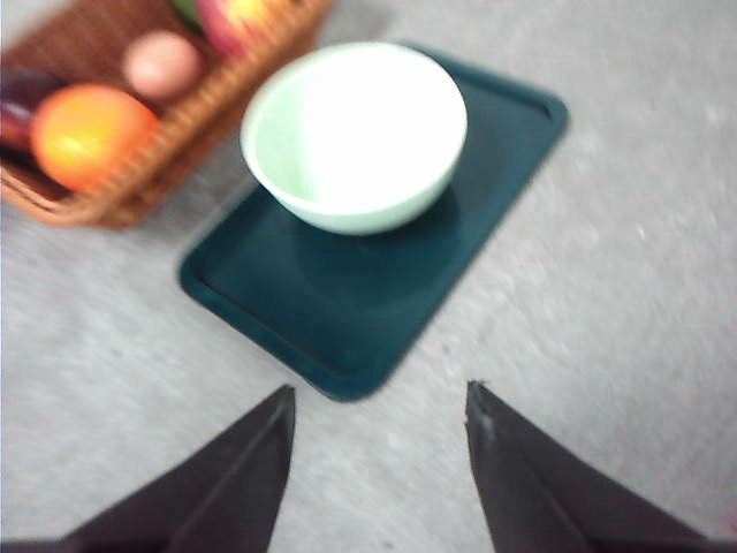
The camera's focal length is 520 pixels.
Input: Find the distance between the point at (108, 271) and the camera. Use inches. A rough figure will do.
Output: 14 in
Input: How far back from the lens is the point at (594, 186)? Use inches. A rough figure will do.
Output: 14 in
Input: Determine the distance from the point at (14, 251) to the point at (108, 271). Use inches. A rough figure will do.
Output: 3 in
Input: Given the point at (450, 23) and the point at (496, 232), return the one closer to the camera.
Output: the point at (496, 232)
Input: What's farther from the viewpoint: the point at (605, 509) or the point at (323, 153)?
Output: the point at (323, 153)
